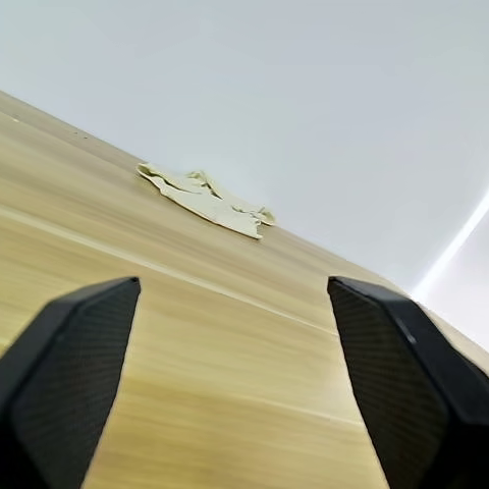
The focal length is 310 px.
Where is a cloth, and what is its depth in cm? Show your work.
Location: (194, 191)
Edge pixels: (146, 163), (258, 225)
Apparent size = √((258 − 146)² + (225 − 163)²) = 128 px
Actual size ≈ 23.7 cm
Distance from the camera = focal length × actual size ÷ apparent size = 310 × 23.7 ÷ 128 = 57.4 cm
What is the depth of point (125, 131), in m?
0.546
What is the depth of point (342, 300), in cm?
8.7
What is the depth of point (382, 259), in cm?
75.0
